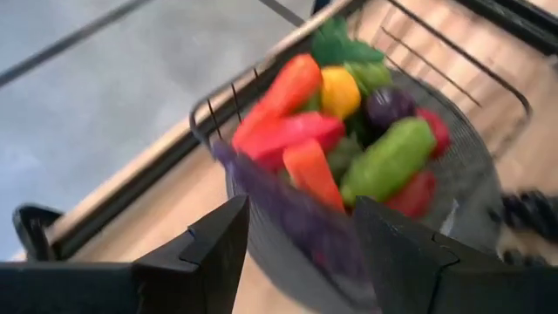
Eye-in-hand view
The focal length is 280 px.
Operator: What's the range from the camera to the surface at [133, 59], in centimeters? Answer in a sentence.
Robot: The range from the camera to the surface at [133, 59] is 139.0 centimeters.
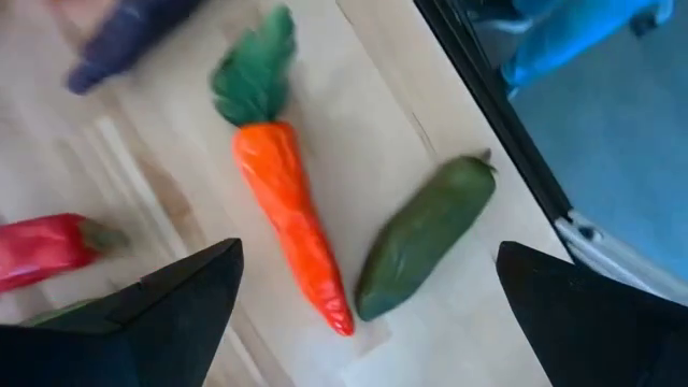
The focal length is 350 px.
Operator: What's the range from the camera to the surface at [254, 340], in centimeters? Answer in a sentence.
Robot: The range from the camera to the surface at [254, 340] is 23.2 centimeters.
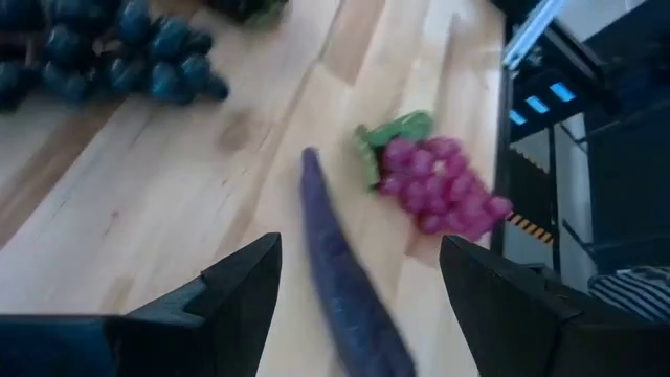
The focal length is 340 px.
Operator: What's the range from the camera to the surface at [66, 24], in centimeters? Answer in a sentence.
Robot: The range from the camera to the surface at [66, 24] is 16.1 centimeters.
